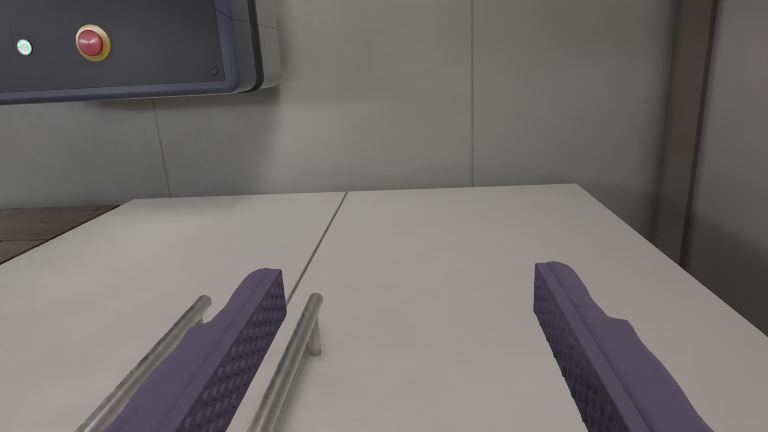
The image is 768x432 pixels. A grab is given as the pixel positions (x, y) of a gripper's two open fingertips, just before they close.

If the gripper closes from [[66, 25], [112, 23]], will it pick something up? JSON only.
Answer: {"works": false, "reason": "slips"}

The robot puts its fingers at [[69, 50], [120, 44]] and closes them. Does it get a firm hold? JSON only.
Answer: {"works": true}

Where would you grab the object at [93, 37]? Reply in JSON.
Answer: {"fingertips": [[90, 20], [96, 64]]}

